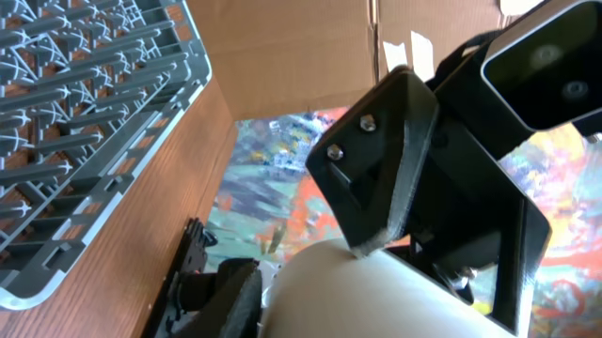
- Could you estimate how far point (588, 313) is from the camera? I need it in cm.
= 153.6
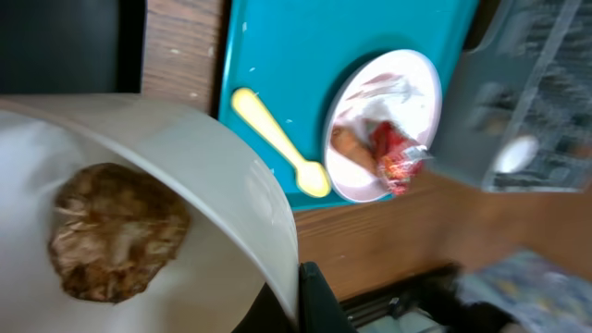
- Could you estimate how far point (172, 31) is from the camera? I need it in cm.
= 21.9
